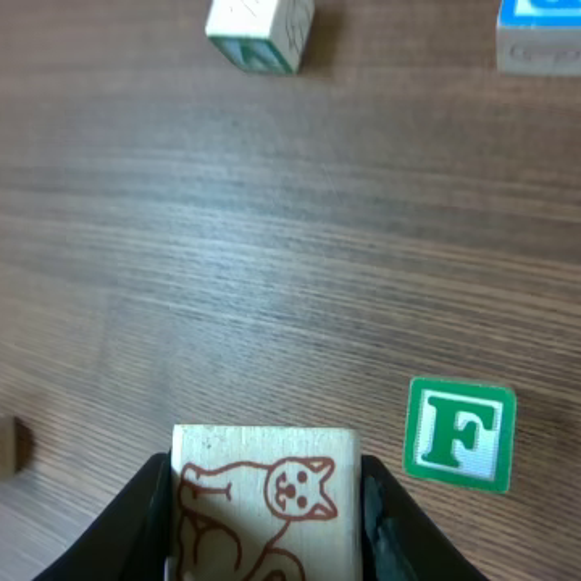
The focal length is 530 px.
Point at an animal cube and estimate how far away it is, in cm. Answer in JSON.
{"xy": [257, 29], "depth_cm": 20.2}
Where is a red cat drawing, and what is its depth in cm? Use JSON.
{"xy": [242, 501], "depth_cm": 8.5}
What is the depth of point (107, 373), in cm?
24.7
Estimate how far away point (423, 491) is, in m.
0.184
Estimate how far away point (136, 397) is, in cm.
23.9
